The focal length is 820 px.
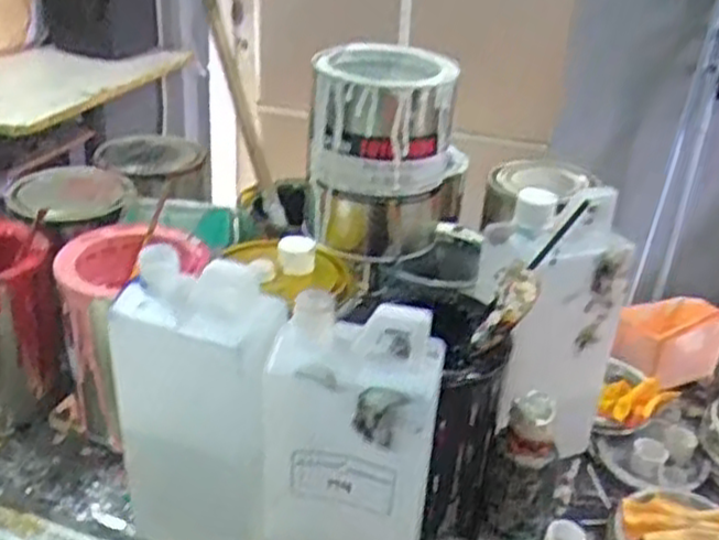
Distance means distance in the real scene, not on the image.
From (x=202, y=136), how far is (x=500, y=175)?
1.570 m

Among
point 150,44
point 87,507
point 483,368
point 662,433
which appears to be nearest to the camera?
point 483,368

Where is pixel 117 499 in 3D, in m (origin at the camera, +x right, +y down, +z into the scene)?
(-0.179, 0.170, 0.605)

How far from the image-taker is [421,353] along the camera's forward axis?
44.8 centimetres

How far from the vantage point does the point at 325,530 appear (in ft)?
1.609

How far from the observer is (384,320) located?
442 millimetres

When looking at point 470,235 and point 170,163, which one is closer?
point 470,235

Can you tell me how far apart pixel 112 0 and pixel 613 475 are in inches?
66.57

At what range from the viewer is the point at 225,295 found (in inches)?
18.75

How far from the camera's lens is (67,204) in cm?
71.6

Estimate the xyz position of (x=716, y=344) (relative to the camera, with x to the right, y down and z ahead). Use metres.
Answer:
(0.341, 0.071, 0.778)

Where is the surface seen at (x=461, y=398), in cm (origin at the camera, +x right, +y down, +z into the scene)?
(6.4, 8.0, 51.0)

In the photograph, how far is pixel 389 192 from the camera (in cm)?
59.8

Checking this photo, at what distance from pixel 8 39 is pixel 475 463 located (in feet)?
5.746

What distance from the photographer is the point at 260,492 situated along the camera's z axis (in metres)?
0.491

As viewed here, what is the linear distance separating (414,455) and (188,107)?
1816 millimetres

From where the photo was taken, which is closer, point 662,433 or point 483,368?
point 483,368

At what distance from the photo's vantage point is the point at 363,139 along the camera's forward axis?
0.580 m

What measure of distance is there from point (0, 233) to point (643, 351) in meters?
0.585

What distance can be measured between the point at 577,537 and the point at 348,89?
0.357 m

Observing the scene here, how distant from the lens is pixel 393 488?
18.25 inches

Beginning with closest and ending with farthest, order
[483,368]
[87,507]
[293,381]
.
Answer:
[293,381] → [483,368] → [87,507]

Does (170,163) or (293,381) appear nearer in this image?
(293,381)
